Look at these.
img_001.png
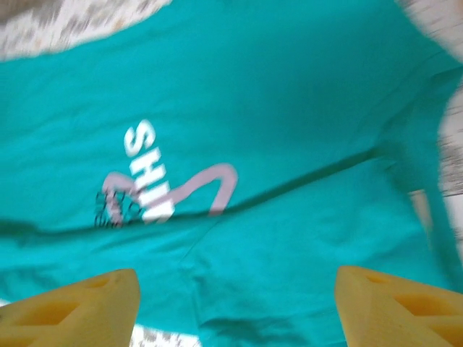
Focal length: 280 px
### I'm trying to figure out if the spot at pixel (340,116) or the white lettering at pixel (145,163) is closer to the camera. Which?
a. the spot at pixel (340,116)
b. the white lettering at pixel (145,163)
a

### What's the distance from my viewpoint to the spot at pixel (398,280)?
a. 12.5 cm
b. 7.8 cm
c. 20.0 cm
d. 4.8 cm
b

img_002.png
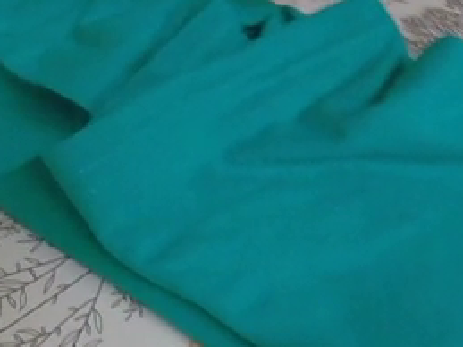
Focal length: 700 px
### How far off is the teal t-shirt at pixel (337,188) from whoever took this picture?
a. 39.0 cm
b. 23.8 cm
b

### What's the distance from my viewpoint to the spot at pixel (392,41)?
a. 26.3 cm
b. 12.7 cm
a

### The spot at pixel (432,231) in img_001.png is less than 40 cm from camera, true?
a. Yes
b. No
a

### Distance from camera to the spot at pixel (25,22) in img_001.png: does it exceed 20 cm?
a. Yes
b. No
a

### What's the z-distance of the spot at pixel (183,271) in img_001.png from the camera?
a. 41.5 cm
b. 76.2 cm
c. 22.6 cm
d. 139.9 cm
c

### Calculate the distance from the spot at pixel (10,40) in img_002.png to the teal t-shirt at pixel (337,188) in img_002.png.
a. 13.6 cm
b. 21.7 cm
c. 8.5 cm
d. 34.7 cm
a

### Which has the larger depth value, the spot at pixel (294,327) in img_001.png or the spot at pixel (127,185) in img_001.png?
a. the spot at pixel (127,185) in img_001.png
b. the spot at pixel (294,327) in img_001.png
a

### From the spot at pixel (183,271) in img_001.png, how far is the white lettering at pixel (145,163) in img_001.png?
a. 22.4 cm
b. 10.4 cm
b

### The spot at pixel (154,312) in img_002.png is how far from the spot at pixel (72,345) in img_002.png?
2.7 cm

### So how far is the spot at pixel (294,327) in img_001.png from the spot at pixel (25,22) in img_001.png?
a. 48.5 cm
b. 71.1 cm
a

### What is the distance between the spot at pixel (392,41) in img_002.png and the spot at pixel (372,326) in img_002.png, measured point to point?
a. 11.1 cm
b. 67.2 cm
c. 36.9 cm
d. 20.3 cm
a

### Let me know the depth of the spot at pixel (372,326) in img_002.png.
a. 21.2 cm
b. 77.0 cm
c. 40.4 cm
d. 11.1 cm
a

